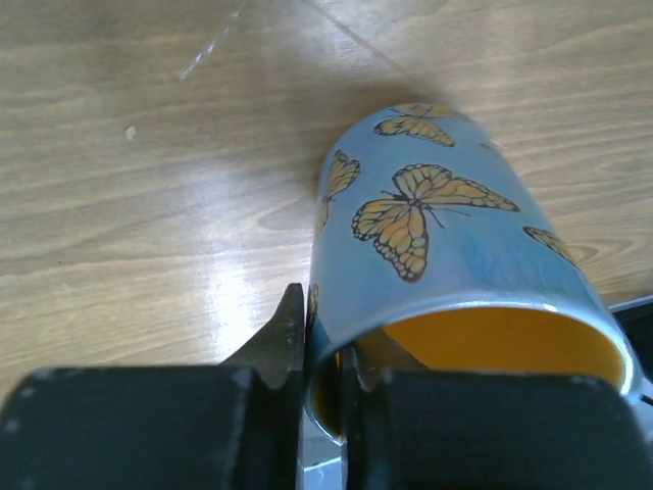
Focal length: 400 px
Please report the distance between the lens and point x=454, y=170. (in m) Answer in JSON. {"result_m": 0.13}
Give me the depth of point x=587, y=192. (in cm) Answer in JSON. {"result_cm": 26}
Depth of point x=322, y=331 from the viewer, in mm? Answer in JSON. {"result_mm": 104}
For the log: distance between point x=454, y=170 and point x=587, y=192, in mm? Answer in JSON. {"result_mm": 187}
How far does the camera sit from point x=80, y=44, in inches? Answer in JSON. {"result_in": 5}
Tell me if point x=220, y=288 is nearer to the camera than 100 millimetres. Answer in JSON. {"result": false}
